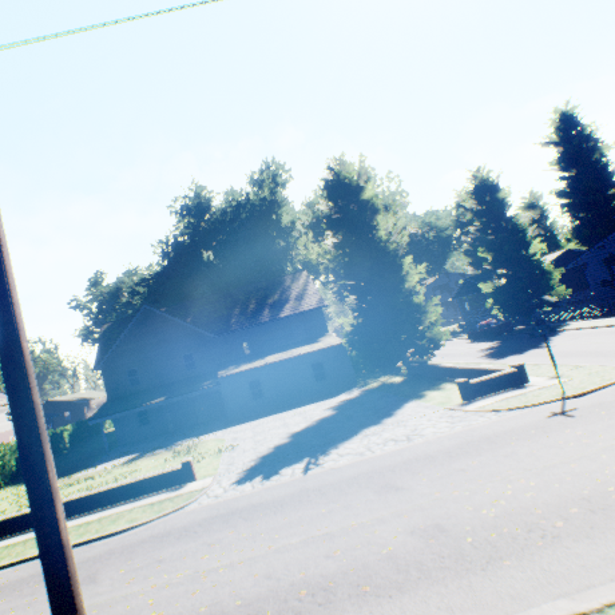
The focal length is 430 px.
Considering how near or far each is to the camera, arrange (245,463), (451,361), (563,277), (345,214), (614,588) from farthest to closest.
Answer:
(563,277), (451,361), (345,214), (245,463), (614,588)

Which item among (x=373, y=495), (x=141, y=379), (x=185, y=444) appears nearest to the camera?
(x=373, y=495)

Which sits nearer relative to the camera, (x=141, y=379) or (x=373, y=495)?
(x=373, y=495)

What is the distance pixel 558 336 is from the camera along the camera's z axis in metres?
31.8

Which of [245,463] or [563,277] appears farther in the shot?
[563,277]

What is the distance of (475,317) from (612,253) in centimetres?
2966

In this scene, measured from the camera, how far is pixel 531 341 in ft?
107

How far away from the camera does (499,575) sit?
7.12 m

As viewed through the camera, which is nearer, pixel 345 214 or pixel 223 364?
pixel 345 214

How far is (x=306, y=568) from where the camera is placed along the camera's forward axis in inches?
335

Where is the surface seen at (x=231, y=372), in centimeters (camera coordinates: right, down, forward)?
(-597, 498, 3238)

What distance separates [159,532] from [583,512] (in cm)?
1053

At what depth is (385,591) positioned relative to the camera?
730 centimetres

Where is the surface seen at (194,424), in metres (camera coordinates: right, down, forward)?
(-9.89, 10.05, 35.93)

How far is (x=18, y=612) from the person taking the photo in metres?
9.34

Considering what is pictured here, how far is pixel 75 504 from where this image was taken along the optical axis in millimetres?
16119

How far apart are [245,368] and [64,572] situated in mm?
30026

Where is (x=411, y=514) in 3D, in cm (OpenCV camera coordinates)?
(222, 459, 988)

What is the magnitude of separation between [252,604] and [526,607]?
4.41 m

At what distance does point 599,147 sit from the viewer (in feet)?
201

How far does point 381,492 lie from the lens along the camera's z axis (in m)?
11.5

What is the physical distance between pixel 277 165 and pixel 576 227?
41008 millimetres

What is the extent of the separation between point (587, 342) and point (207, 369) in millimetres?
26906
